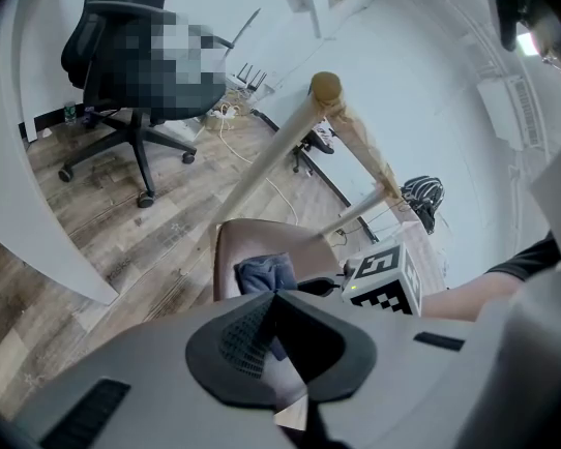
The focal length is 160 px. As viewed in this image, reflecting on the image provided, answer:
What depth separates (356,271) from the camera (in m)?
0.18

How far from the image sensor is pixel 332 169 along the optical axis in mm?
2279

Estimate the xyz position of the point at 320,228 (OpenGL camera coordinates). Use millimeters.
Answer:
(380, -35, -1468)

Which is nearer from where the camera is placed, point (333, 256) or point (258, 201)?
point (333, 256)

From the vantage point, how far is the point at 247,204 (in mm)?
963

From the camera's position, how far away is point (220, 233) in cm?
26.2

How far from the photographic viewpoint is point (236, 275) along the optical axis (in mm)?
235

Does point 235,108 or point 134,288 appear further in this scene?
point 235,108

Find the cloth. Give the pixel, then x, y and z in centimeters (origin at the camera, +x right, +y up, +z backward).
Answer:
[265,271], at (-2.3, -7.4, -24.0)

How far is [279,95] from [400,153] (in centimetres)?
192.1

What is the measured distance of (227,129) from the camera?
4.102 feet

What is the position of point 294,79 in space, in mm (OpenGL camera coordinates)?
(212, 1964, -1628)

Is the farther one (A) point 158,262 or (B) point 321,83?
(A) point 158,262

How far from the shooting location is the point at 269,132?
1.97 metres

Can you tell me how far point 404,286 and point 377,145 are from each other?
0.946 ft

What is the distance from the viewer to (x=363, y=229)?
2.60 metres

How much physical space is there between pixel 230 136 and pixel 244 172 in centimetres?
46.5

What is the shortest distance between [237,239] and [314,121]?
0.713 feet
